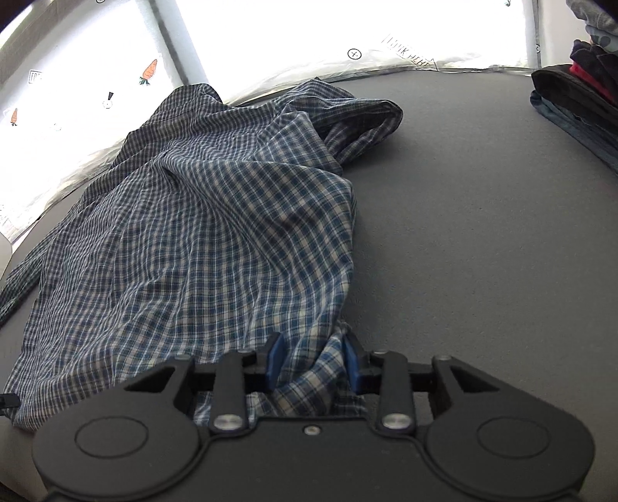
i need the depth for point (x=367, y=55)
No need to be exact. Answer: roughly 0.49 m
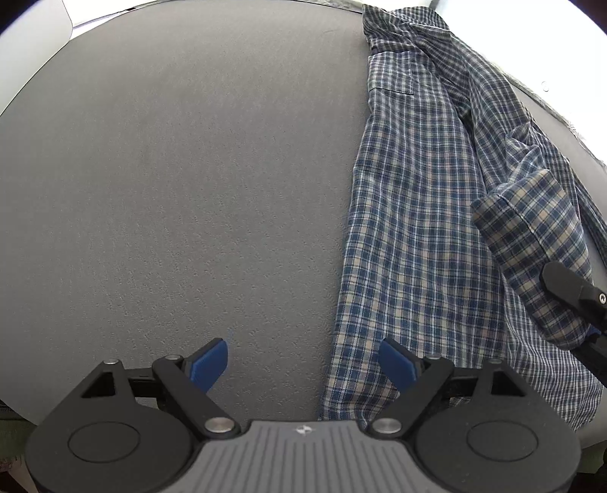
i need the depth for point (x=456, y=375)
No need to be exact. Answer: roughly 0.09 m
